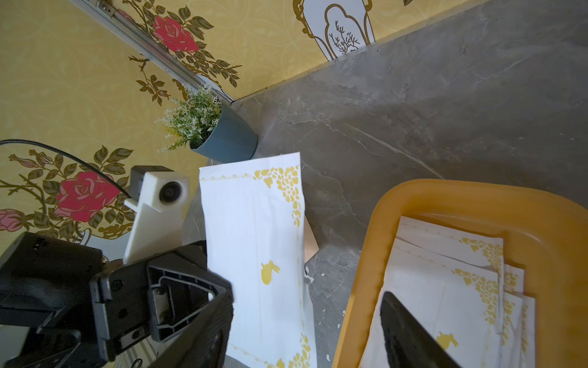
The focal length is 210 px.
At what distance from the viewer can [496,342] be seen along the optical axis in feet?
0.583

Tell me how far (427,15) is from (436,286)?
44.1 centimetres

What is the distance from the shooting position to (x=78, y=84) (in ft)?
1.715

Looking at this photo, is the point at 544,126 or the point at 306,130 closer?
the point at 544,126

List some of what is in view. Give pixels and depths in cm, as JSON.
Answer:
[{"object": "box", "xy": [445, 194], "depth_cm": 21.2}]

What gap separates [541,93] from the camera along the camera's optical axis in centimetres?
23.9

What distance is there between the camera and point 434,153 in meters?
0.284

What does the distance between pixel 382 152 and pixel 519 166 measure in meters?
0.154

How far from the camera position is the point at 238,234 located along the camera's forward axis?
157mm

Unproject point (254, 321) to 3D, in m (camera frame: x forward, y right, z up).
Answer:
(0.154, -0.034, -0.094)

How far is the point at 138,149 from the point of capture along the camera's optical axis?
0.615m

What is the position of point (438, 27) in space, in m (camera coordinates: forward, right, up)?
(0.360, 0.240, 0.257)

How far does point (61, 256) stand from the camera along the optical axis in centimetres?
16.2

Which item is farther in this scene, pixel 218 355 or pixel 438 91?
pixel 438 91

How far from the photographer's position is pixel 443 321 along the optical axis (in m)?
0.203

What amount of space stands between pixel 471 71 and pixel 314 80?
0.315 m

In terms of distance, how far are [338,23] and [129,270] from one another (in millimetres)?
524

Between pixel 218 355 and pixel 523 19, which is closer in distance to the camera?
pixel 218 355
